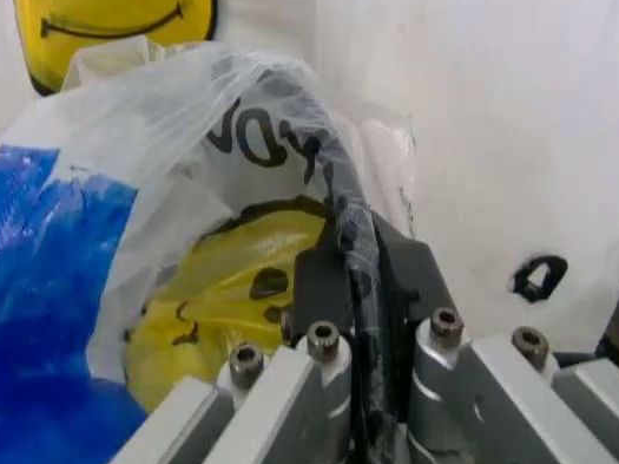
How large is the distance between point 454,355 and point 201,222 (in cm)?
9.9

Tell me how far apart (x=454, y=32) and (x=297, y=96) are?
0.832 ft

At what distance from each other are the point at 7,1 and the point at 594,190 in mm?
577

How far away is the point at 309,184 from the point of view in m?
0.14

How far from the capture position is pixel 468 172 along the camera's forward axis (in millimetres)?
390

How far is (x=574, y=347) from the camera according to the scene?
1.641 ft

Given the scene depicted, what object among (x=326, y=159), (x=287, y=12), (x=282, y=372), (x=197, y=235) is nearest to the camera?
(x=282, y=372)

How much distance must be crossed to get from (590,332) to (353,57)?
1.366ft

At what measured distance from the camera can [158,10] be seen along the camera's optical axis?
0.965 ft

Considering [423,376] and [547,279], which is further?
[547,279]

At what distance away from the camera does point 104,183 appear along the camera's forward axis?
0.12 m

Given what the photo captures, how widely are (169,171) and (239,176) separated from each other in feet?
0.08

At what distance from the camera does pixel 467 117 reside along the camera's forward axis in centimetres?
36.5

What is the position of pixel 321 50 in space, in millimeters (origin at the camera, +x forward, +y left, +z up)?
(340, -11, 121)

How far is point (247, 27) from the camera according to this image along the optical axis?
1.032 ft

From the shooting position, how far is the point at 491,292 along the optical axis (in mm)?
460

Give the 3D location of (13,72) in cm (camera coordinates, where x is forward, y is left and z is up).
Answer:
(35.5, 27.6, 11.1)

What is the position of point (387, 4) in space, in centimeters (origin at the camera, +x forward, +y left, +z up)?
(32.2, -6.6, 14.4)

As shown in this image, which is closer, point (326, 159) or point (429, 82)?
point (326, 159)

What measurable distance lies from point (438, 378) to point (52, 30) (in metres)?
0.29

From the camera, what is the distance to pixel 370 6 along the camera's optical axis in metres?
0.32

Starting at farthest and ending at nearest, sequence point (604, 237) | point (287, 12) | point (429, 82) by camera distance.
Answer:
point (604, 237) > point (429, 82) > point (287, 12)

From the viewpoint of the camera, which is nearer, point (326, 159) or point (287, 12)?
point (326, 159)
